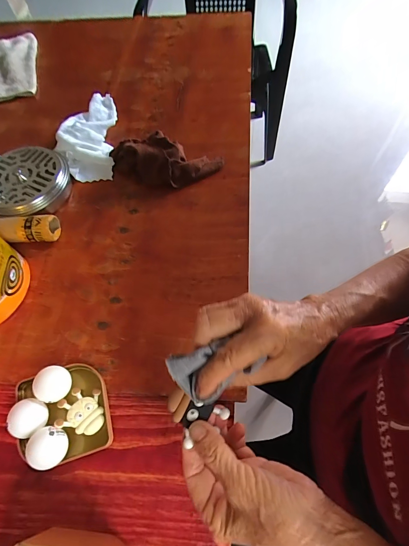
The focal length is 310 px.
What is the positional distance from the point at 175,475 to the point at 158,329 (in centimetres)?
16.1

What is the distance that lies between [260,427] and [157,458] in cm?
19.4

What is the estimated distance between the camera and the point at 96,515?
12.19 inches

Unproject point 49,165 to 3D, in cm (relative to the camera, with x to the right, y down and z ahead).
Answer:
(-24.8, -17.2, 49.3)

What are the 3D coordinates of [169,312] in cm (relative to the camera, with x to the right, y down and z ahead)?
(-4.6, 5.2, 40.7)

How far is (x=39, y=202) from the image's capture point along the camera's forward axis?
1.573ft

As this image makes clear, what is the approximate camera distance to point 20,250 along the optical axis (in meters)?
0.459

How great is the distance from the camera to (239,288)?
1.389 feet

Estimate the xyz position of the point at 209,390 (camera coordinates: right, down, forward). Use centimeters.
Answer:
(0.4, 9.3, 24.3)

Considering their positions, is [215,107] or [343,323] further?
[215,107]

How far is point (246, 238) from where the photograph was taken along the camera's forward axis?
0.452 metres

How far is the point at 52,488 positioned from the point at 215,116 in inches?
23.92

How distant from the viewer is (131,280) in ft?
1.406

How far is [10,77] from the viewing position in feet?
2.141

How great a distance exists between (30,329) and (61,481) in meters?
0.183

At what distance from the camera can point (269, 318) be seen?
0.767 feet

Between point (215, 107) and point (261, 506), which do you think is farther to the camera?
point (215, 107)

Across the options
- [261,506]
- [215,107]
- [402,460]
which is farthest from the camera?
[215,107]

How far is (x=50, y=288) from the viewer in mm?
432

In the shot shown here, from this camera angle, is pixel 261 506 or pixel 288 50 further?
pixel 288 50

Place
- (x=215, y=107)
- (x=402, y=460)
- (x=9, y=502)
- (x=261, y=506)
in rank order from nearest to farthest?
(x=261, y=506) → (x=402, y=460) → (x=9, y=502) → (x=215, y=107)

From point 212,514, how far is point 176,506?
10.0 centimetres

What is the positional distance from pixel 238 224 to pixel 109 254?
19.5 cm
